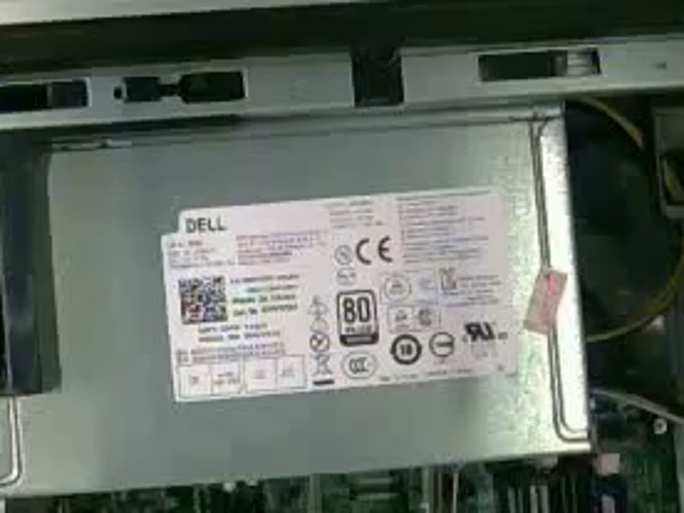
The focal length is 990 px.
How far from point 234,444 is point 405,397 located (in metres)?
0.040

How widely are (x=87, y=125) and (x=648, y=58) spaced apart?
0.406 ft

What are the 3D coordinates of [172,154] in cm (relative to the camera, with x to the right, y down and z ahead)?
(-3.8, -2.3, 21.8)

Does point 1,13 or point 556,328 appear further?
point 1,13

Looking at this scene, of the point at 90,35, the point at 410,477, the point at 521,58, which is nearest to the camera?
the point at 90,35

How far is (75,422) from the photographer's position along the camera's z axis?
0.210 metres

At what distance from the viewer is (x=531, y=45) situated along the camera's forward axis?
0.225 metres

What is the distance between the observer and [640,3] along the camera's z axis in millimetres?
228

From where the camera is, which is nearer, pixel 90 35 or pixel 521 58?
pixel 90 35

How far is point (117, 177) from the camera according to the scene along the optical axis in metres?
0.215

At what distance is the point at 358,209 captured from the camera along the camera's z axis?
22.5 cm

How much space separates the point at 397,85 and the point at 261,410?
7.7 centimetres

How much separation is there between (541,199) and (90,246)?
4.02 inches

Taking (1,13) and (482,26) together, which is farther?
(1,13)

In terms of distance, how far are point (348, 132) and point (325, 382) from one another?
0.185 feet

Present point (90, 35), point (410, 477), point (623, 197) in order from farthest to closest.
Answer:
1. point (623, 197)
2. point (410, 477)
3. point (90, 35)

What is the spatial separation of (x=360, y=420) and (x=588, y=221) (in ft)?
0.655

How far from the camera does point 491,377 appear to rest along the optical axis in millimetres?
228

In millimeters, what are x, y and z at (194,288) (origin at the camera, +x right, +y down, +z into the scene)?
(-33, 7, 217)

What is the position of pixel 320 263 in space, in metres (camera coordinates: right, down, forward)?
(-0.005, 0.002, 0.222)

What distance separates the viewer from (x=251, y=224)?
0.722 ft

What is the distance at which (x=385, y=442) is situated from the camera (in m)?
0.223

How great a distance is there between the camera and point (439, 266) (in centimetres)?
22.7
